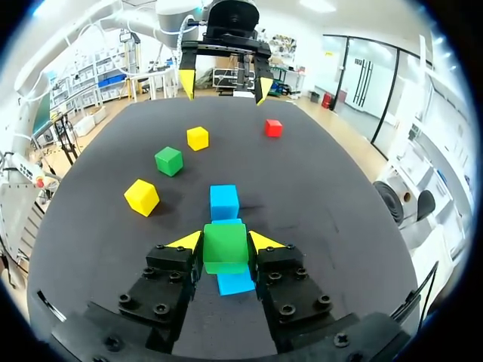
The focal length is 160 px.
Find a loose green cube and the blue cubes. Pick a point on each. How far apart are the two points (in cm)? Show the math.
Loose green cube: at (170, 160), depth ≈ 21.6 cm
Blue cubes: at (224, 200), depth ≈ 17.1 cm
Gap in the image plane ≈ 9.3 cm
Depth gap = 21.6 − 17.1 = 4.5 cm
Total distance = √(gap in the image plane² + depth gap²) = √(9.3² + 4.5²) = 10.3 cm
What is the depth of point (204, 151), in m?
0.285
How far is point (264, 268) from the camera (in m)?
0.066
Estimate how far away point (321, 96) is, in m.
3.758
